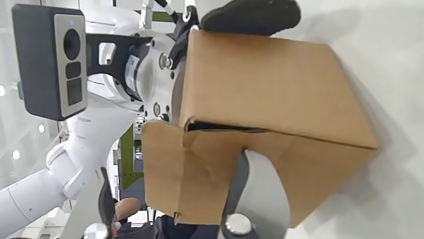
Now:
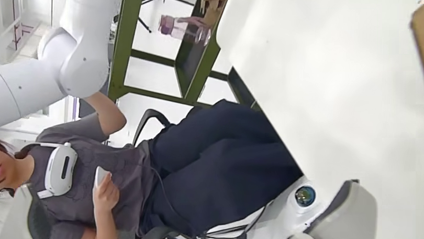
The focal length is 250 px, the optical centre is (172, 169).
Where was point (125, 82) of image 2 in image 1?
[134, 169]
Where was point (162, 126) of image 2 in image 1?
hidden
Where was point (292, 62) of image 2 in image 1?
hidden
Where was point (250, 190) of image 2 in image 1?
out of view
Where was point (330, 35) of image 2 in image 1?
hidden
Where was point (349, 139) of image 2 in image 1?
hidden
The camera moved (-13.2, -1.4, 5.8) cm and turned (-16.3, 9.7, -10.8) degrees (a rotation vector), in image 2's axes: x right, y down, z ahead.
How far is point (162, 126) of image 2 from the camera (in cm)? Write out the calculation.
Same point in image 1: hidden, so can't triangulate
Depth by eye: about 102.9 cm
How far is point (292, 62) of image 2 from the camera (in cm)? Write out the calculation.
Same point in image 1: hidden, so can't triangulate
Depth by eye: about 30.3 cm
